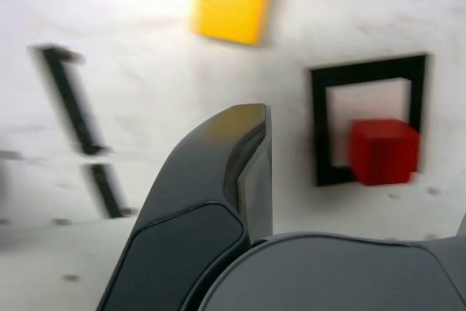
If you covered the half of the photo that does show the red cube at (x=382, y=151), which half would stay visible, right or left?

left

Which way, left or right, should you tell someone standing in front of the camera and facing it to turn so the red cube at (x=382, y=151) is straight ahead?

left

